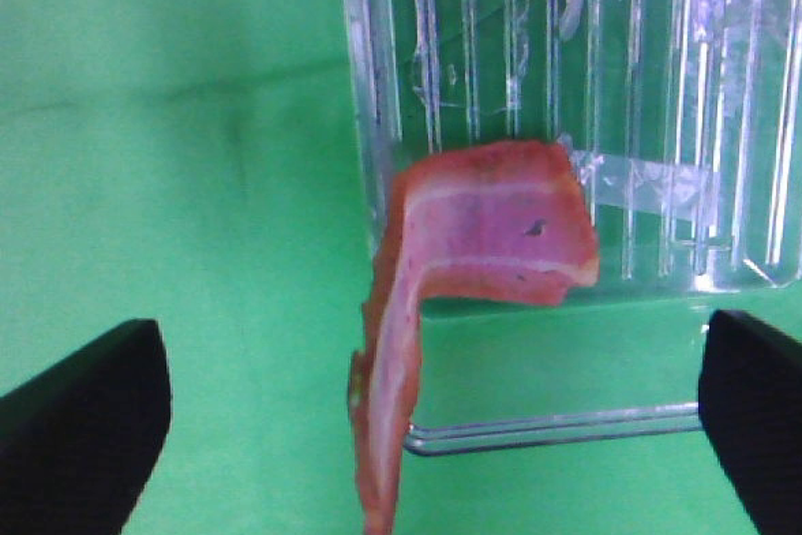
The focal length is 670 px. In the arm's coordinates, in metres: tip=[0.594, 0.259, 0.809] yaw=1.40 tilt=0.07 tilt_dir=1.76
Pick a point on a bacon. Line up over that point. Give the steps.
Bacon: pixel (488, 223)
Where the gripper would land: (415, 230)
Error right in the picture ≈ 0.022 m
Error up in the picture ≈ -0.002 m
Picture right, in the arm's axes = (cos(yaw), sin(yaw)) = (cos(1.40), sin(1.40)) = (0.170, 0.985)
Picture up, in the arm's axes = (-sin(yaw), cos(yaw)) = (-0.985, 0.170)
Move = error right × picture right + error up × picture up = 0.022 × (0.170, 0.985) + (-0.002) × (-0.985, 0.170) = (0.006, 0.021) m
Target = tip + move = (0.594, 0.259) + (0.006, 0.021) = (0.600, 0.280) m
Distance to move = √(0.006² + 0.021²) = 0.022 m
Already lined up (within 0.02 m)? 0.022 ≥ 0.02, so no
